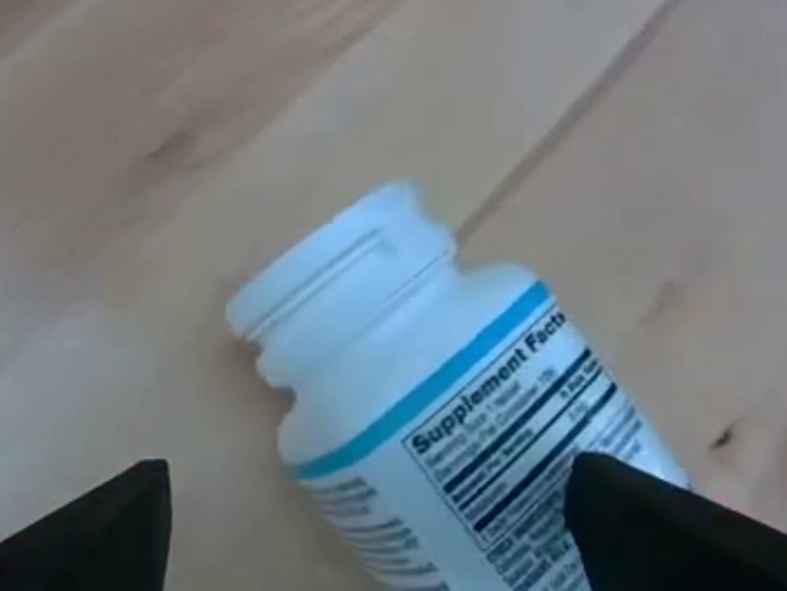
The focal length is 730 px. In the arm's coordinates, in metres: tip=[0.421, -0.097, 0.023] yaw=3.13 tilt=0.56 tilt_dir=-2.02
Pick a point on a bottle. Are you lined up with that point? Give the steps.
Bottle: pixel (434, 361)
Spot straight below the gripper: (371, 492)
Offset right in the picture ~ 0.006 m
Offset up in the picture ~ 0.019 m
Picture right, in the arm's axes = (cos(yaw), sin(yaw)) = (cos(3.13), sin(3.13)) = (-1.000, 0.012)
Picture up, in the arm's axes = (-sin(yaw), cos(yaw)) = (-0.012, -1.000)
Move = offset right * picture right + offset up * picture up = 0.006 * (-1.000, 0.012) + 0.019 * (-0.012, -1.000) = (-0.006, -0.019) m
New position = tip + move = (0.421, -0.097) + (-0.006, -0.019) = (0.415, -0.116) m
Distance to move = sqrt((-0.006)**2 + (-0.019)**2) = 0.01992 m
Lined up (within 0.02 m)? 0.01992 < 0.02, so yes
